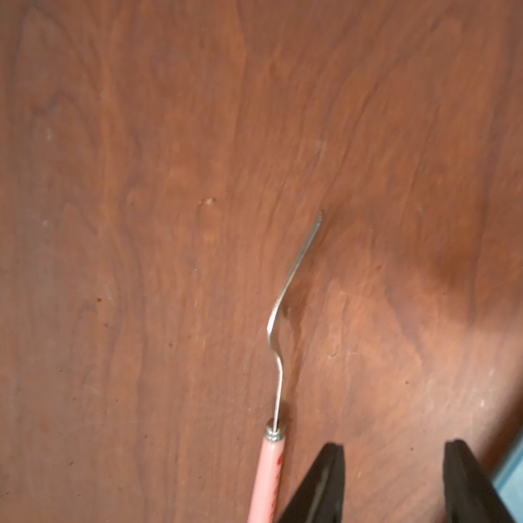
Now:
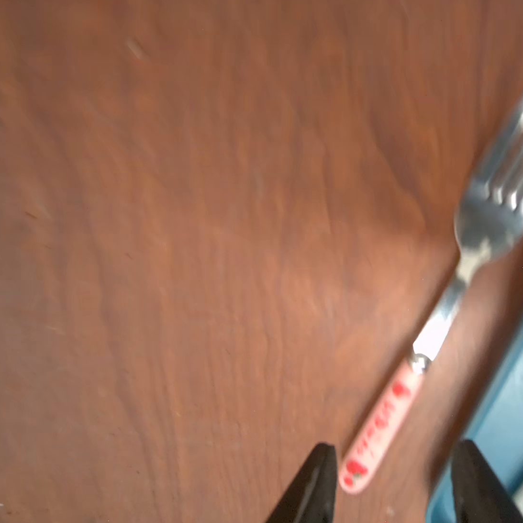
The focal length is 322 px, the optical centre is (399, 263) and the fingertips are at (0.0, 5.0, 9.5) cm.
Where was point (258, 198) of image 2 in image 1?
[284, 328]
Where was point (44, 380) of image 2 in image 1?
[73, 429]
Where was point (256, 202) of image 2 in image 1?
[282, 329]
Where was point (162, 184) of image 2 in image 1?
[210, 297]
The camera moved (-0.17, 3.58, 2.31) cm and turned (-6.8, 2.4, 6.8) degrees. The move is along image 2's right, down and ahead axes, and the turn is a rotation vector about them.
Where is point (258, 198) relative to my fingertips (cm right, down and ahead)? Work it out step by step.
Same point in image 1: (284, 328)
Lens distortion: small, but non-square pixels can throw off triangulation
Depth by eye ≈ 11.8 cm
Right of the camera ≈ -5.2 cm
Down from the camera ≈ -2.2 cm
Offset = (right, down, depth) - fingertips = (-5.2, -2.2, 11.8) - (0.0, 5.0, 9.5) = (-5.2, -7.2, 2.3) cm
Would closing now pinch that exact spot? no
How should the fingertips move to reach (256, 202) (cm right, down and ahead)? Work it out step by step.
Same point in image 1: (282, 329)
Lens distortion: small, but non-square pixels can throw off triangulation
Depth by eye ≈ 11.9 cm
Right of the camera ≈ -5.3 cm
Down from the camera ≈ -2.1 cm
Offset = (right, down, depth) - fingertips = (-5.3, -2.1, 11.9) - (0.0, 5.0, 9.5) = (-5.3, -7.1, 2.4) cm
Would closing now pinch that exact spot? no
